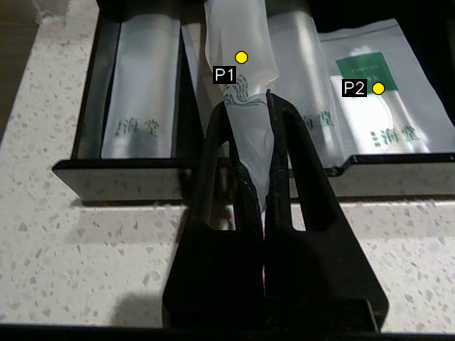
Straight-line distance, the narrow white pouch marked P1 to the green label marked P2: 107 mm.
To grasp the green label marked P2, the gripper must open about 28 mm.
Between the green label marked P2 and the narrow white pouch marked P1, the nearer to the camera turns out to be the narrow white pouch.
